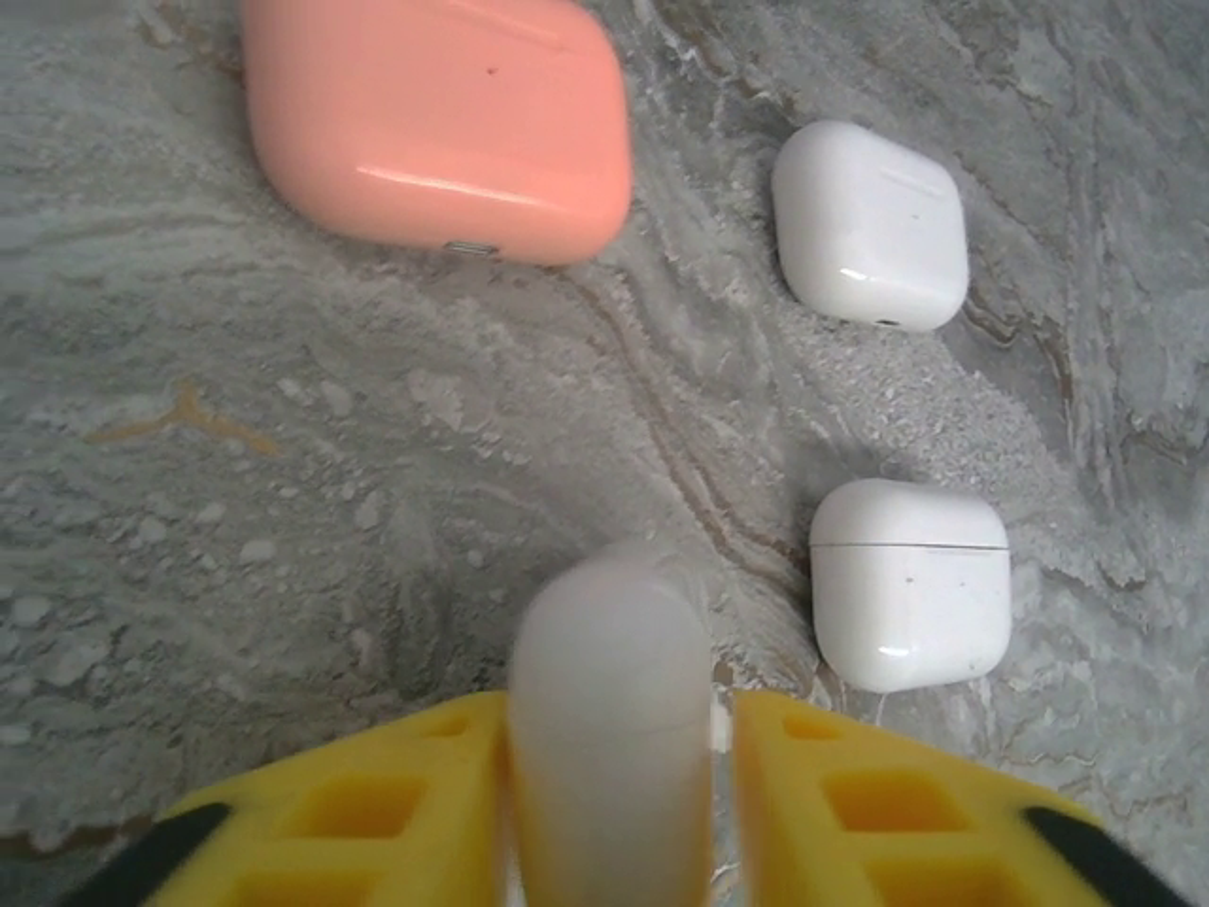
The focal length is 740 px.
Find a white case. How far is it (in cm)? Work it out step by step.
Position in the image: (609, 652)
Edge pixels: (509, 723), (709, 723)
Size in the image = 709 - 509 = 200 px
Real size ≈ 2.1 cm
Distance from the camera = focal length × real size / size in the image = 740 × 2.1 / 200 = 7.8 cm
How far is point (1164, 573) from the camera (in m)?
0.292
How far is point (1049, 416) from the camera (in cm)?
25.0
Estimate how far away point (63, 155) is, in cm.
9.1
